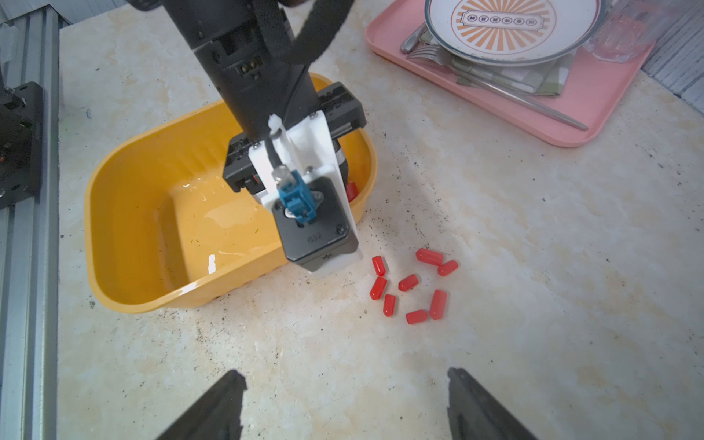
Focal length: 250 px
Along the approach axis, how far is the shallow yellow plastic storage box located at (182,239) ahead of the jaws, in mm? 169 millimetres in the pointing direction.
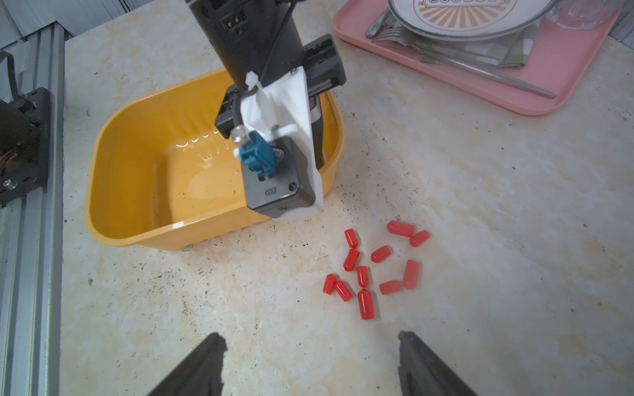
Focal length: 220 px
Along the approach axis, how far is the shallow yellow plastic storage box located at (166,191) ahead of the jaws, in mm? 188 millimetres in the pointing direction.
